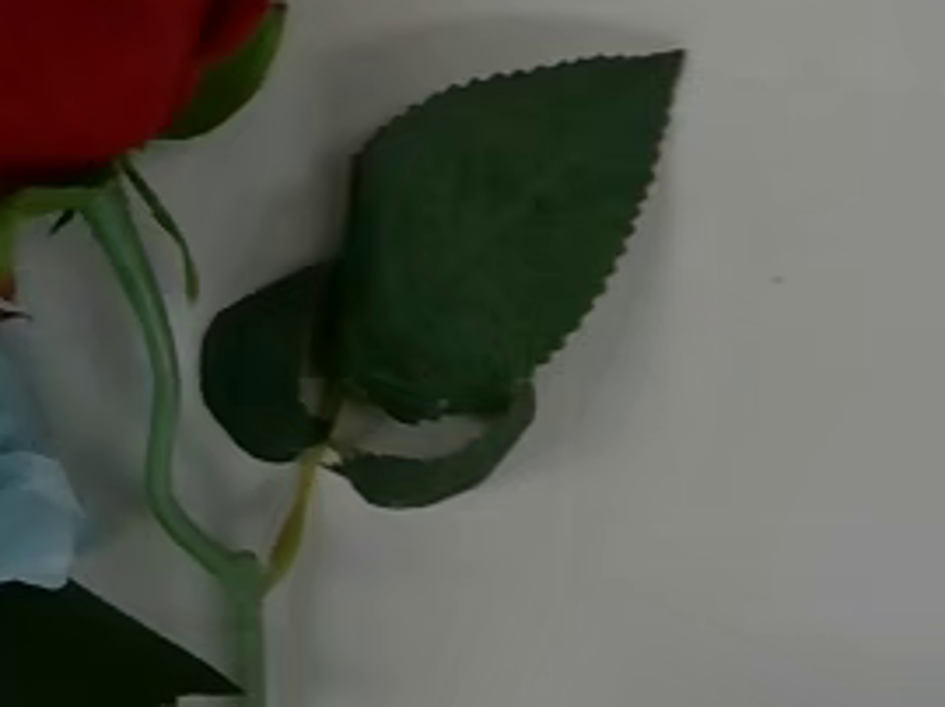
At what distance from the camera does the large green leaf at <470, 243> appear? 21.6 centimeters from the camera.
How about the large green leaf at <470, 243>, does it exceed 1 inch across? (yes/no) yes
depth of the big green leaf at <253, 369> 23.9 centimeters, roughly.
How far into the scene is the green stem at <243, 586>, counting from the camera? Roughly 25.3 centimeters from the viewpoint.
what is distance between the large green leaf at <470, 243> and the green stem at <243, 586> Straight line: 8.5 centimeters.
